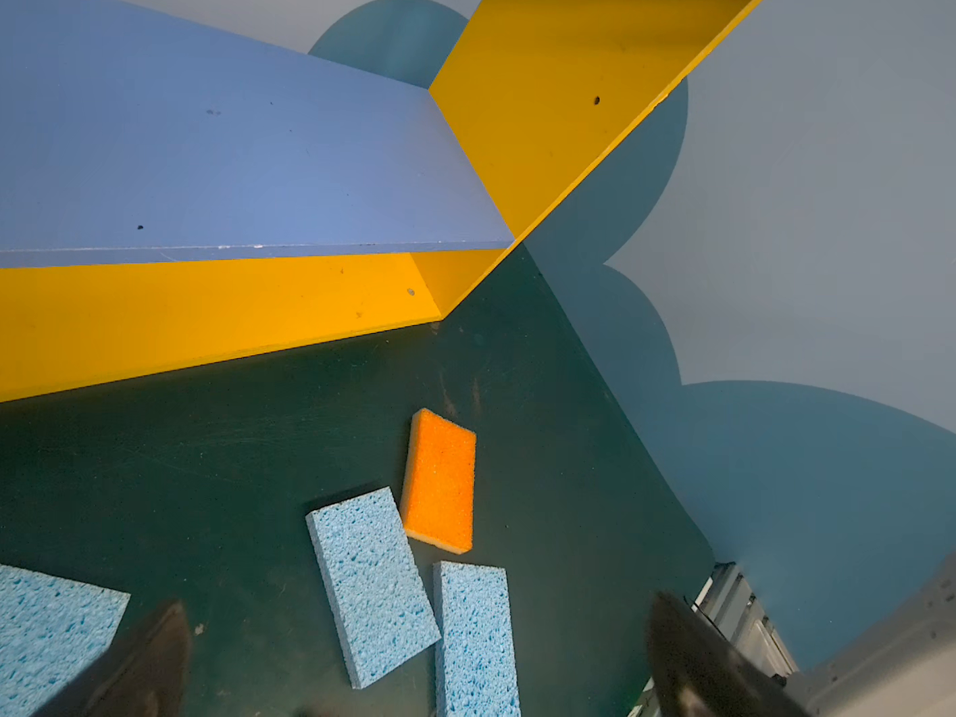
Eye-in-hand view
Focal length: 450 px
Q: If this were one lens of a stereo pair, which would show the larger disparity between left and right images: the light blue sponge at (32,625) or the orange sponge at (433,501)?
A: the light blue sponge
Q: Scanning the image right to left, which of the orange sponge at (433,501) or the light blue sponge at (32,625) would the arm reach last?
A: the light blue sponge
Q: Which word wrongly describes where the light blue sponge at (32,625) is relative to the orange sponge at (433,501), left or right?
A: right
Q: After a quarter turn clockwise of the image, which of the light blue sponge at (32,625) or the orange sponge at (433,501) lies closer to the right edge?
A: the orange sponge
